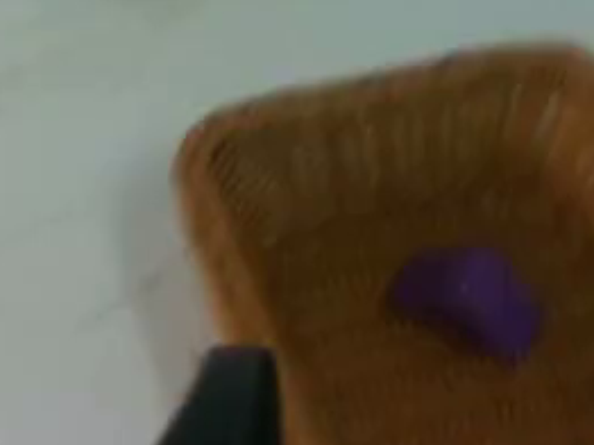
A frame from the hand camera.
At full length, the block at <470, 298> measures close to 57 mm.
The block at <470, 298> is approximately 38 mm in width.
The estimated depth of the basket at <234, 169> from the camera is 571 mm.
